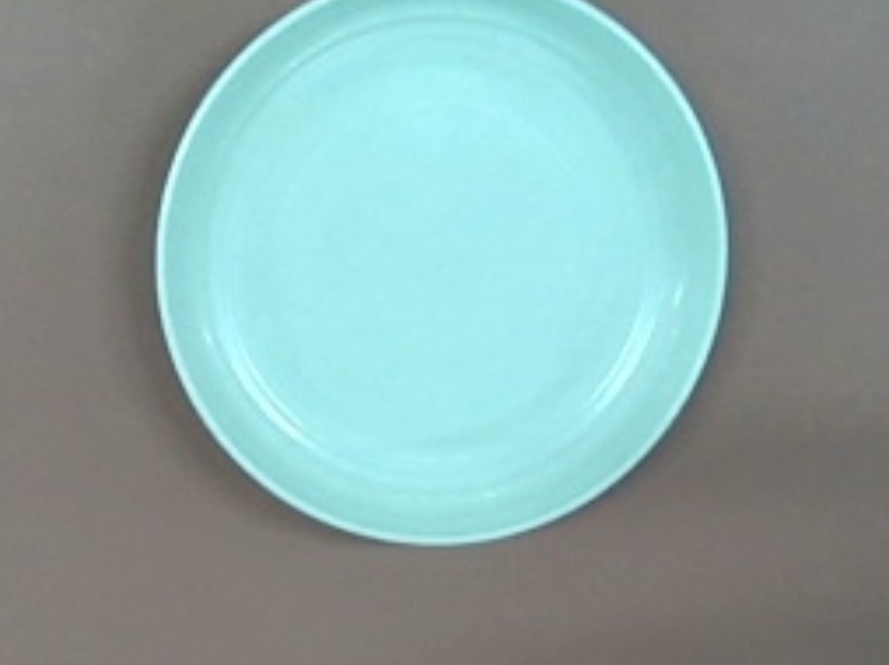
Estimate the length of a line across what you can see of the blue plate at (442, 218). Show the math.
Real span ≈ 19.8 cm
Opposite edges: (159, 257), (726, 257)
Span in the image = 726 − 159 = 567 px
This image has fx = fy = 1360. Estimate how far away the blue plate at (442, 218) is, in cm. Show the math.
Depth = focal length × real span ÷ span in the image = 1360 × 19.8 ÷ 567 = 47.5 cm
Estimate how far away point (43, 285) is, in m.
0.49
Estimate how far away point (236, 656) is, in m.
0.53
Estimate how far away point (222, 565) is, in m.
0.52
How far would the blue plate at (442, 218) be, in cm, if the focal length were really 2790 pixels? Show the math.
Depth = focal length × real span ÷ span in the image = 2790 × 19.8 ÷ 567 = 97.4 cm
